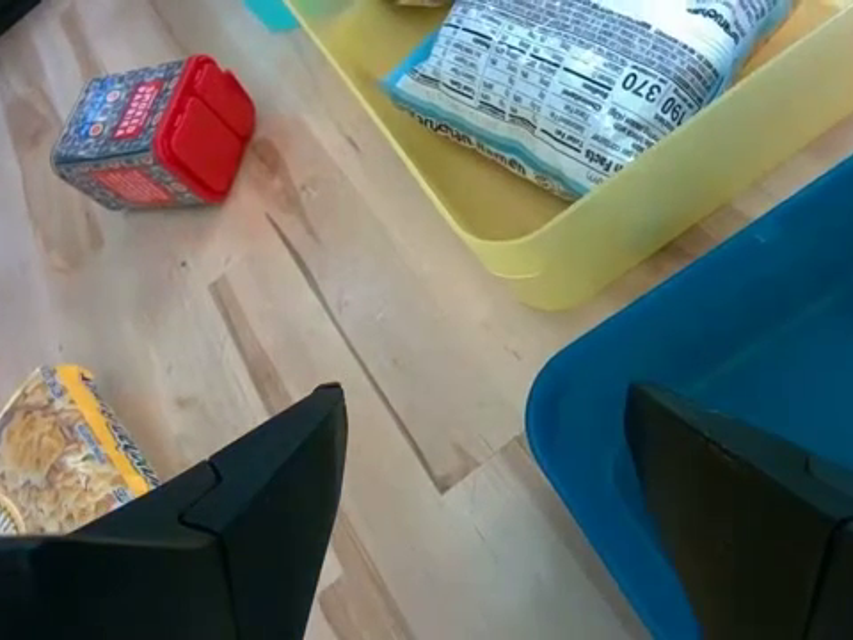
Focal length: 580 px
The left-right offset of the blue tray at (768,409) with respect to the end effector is 0.088 metres right.
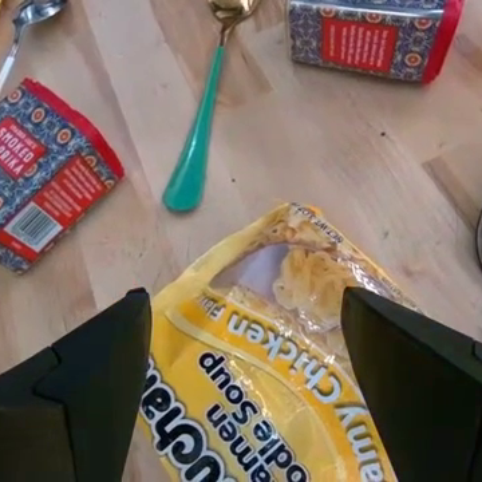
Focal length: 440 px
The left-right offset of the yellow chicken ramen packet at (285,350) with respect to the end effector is 0.015 metres right.
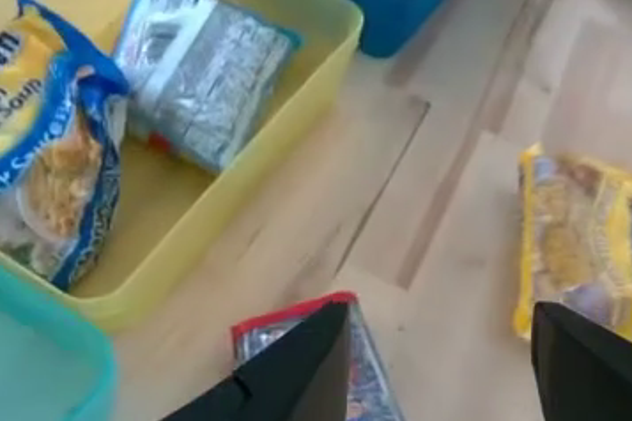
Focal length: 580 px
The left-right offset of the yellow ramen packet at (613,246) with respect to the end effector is 0.127 metres right.
